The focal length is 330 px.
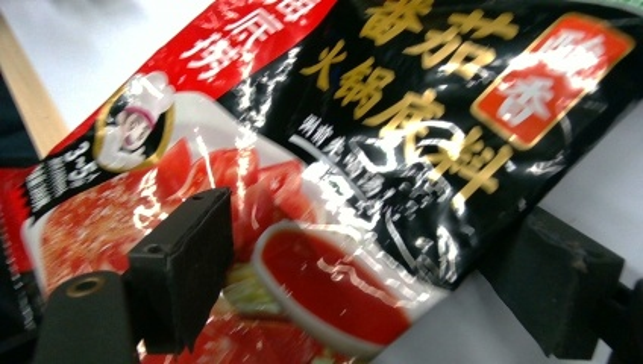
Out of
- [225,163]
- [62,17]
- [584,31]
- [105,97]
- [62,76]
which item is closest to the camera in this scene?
[584,31]

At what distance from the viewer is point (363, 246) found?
8.5 cm

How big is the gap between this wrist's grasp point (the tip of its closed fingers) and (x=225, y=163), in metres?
0.043

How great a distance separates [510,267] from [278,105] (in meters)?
0.085

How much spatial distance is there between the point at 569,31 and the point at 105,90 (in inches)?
8.64

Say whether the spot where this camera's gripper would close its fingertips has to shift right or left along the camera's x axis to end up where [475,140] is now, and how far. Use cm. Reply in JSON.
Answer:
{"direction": "right", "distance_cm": 3.1}

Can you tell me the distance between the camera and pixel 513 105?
81mm

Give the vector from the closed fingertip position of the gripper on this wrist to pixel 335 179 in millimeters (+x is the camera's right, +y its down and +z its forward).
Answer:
(-5, -7, -16)

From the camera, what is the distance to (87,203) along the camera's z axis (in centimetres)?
11.7

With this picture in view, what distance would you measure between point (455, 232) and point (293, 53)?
3.33 inches

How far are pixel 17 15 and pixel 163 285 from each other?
1.092 feet

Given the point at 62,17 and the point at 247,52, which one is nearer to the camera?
the point at 247,52

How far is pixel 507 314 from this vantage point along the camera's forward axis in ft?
0.307

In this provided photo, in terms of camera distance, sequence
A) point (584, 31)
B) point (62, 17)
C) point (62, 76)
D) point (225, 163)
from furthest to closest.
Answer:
point (62, 17), point (62, 76), point (225, 163), point (584, 31)

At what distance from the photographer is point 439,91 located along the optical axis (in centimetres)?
9.1

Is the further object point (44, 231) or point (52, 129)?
point (52, 129)

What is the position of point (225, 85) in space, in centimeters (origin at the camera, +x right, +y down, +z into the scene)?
(-3.6, -3.6, 12.3)

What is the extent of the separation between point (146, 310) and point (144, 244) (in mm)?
12

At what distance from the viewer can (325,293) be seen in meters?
0.083

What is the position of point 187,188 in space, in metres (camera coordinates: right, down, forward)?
(-0.046, 0.002, 0.112)

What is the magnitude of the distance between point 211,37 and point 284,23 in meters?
0.029

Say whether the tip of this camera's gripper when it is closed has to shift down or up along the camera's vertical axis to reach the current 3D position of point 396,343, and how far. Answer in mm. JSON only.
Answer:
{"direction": "down", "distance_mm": 43}

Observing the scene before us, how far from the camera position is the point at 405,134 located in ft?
0.303

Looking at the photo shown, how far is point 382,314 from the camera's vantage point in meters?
0.078

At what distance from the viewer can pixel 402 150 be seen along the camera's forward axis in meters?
0.092

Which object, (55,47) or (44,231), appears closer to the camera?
(44,231)

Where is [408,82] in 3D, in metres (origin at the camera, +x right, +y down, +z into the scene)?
(0.025, -0.029, 0.096)
